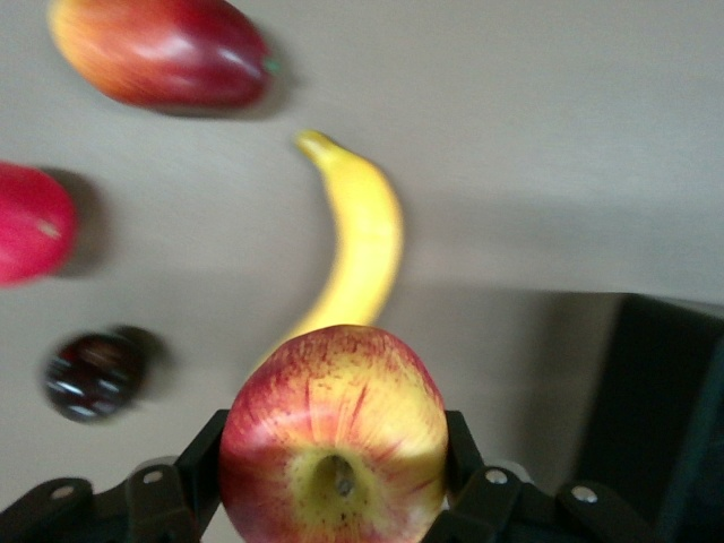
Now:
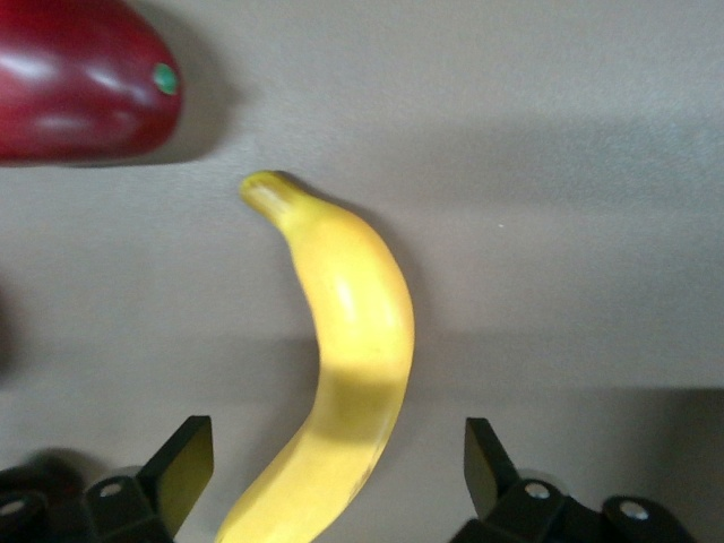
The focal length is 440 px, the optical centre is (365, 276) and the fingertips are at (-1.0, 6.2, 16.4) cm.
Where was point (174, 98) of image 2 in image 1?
[271, 76]
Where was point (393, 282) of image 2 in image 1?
[391, 205]
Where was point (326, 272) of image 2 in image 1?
[351, 190]
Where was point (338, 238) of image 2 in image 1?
[359, 171]
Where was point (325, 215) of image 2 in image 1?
[351, 158]
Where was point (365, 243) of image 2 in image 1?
[376, 177]
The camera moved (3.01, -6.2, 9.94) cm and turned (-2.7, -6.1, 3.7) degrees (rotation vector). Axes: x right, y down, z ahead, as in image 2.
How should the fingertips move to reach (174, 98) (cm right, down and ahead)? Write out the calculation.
In image 1: (271, 76)
Lens distortion: small
Corrected for the turn = (271, 76) rotated by (2.7, 6.1, -3.7) degrees = (304, 60)
Parallax in x = 304 - 174 = 130 px
Pixels from centre = 304 - 365 = -61 px
Depth = (focal length · move right - pixels from centre · move ahead) / parallax = (440 · 3.01 - (-61) · 9.94) / 130 = (1324.4 - (-606.34)) / 130 = 1930.74 / 130 = 14.9 cm
Right of the camera = (x - centre x) · depth / focal length = (174 - 365) · 14.9 / 440 = -6.5 cm
Down from the camera = (y - centre y) · depth / focal length = (98 - 276) · 14.9 / 440 = -6.0 cm
Offset = (right, down, depth) - fingertips = (-6.5, -6.0, 14.9) - (-1.0, 6.2, 16.4) = (-5.5, -12.2, -1.5) cm
Between the fingers? no
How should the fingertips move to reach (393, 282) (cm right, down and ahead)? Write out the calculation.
In image 1: (391, 205)
Lens distortion: small
Corrected for the turn = (391, 205) rotated by (2.7, 6.1, -3.7) degrees = (433, 179)
Parallax in y = 179 - 282 = -103 px
Pixels from centre = 179 - 276 = -97 px
Depth = (focal length · move down - pixels from centre · move ahead) / parallax = (440 · (-6.2) - (-97) · 9.94) / (-103) = (-2728 - (-964.18)) / (-103) = -1763.82 / (-103) = 17.1 cm
Right of the camera = (x - centre x) · depth / focal length = (393 - 365) · 17.1 / 440 = 1.1 cm
Down from the camera = (y - centre y) · depth / focal length = (282 - 276) · 17.1 / 440 = 0.2 cm
Offset = (right, down, depth) - fingertips = (1.1, 0.2, 17.1) - (-1.0, 6.2, 16.4) = (2.1, -6.0, 0.7) cm
Between the fingers? no
